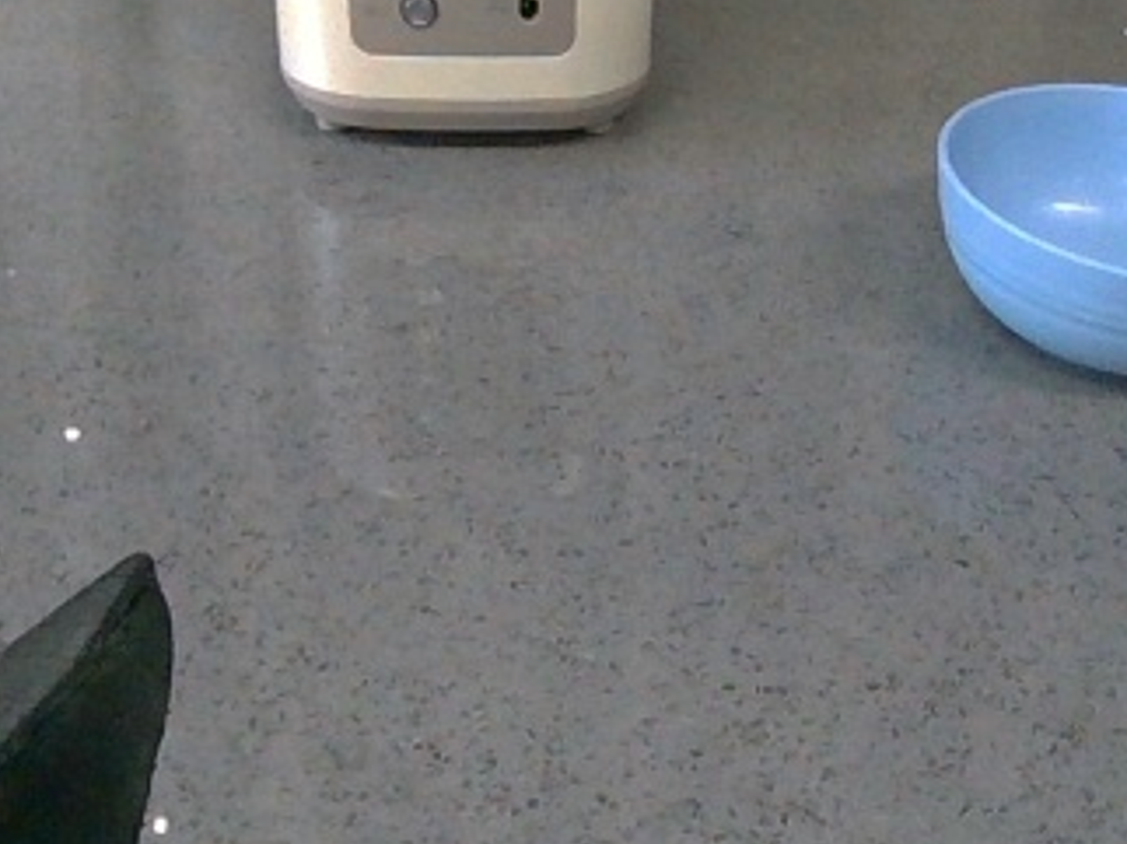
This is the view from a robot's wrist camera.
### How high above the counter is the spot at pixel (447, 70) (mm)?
approx. 40 mm

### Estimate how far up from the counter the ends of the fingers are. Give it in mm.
approx. 179 mm

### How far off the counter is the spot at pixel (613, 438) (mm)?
approx. 0 mm

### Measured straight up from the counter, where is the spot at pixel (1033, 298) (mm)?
approx. 36 mm

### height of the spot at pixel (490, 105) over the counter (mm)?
approx. 25 mm

